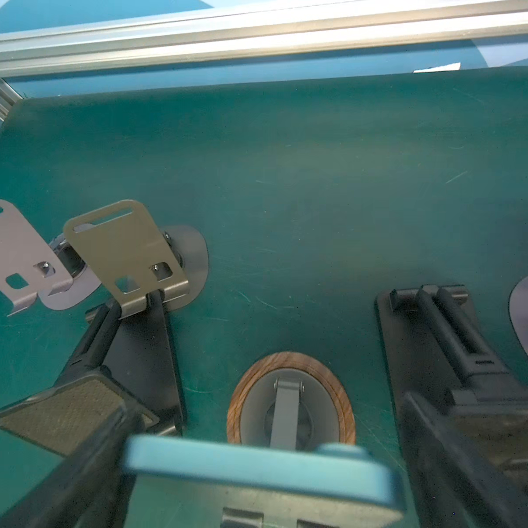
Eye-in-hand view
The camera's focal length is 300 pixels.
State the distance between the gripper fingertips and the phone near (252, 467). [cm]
2.8 cm
